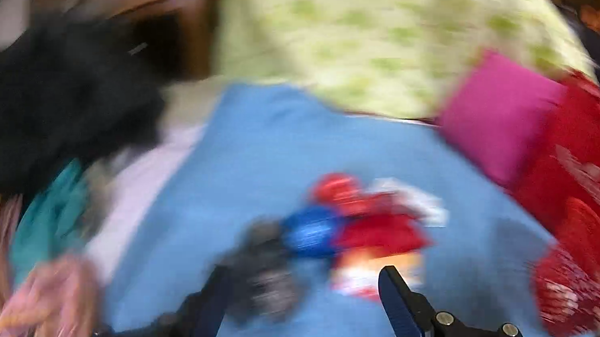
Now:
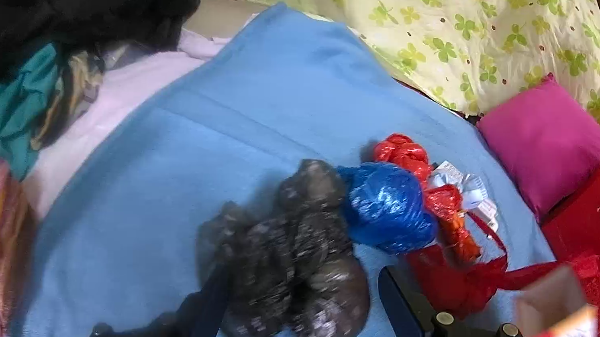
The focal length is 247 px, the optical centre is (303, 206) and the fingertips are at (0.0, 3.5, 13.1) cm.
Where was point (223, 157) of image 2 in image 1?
[213, 226]
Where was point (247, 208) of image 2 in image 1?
[232, 258]
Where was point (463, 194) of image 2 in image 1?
[396, 201]
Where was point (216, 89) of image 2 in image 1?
[201, 178]
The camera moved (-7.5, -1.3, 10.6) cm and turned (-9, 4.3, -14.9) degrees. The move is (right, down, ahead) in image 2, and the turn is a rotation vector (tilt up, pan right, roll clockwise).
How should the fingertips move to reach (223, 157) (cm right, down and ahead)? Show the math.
Match in image 1: (213, 226)
Lens distortion: too large to triangulate
Estimated depth ≈ 20.8 cm
Right of the camera ≈ -7.2 cm
Down from the camera ≈ -4.3 cm
From the fingertips = (right, down, depth) - fingertips = (-7.2, -4.3, 20.8) - (0.0, 3.5, 13.1) = (-7.2, -7.8, 7.7) cm
Between the fingers? no
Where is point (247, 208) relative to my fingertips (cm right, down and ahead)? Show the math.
Match in image 1: (232, 258)
Lens distortion: too large to triangulate
Estimated depth ≈ 18.5 cm
Right of the camera = (x - centre x) * depth / focal length = (247 - 303) * 18.5 / 247 = -4.2 cm
Down from the camera = (y - centre y) * depth / focal length = (208 - 206) * 18.5 / 247 = 0.1 cm
From the fingertips = (right, down, depth) - fingertips = (-4.2, 0.1, 18.5) - (0.0, 3.5, 13.1) = (-4.2, -3.4, 5.4) cm
Between the fingers? no
